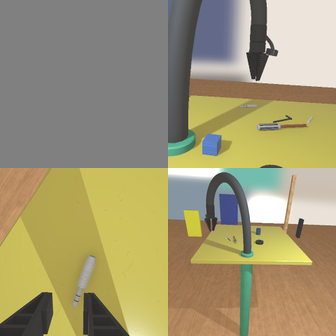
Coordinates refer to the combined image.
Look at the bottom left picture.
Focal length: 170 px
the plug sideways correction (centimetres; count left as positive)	-1
